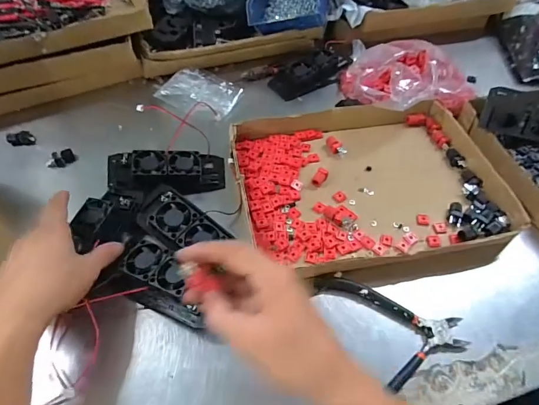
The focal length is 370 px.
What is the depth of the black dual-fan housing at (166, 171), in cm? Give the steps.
Edge pixels: (107, 171), (224, 173)
Actual size ≈ 14.6 cm
Size in the image = √((224 - 107)² + (173 - 171)²) = 117 px
Distance = focal length × actual size / size in the image = 370 × 14.6 / 117 = 46.2 cm
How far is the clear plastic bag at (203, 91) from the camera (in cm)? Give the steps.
Edge pixels: (167, 81), (231, 110)
Actual size ≈ 10.9 cm
Size in the image = √((231 - 167)² + (110 - 81)²) = 70 px
Distance = focal length × actual size / size in the image = 370 × 10.9 / 70 = 57.6 cm
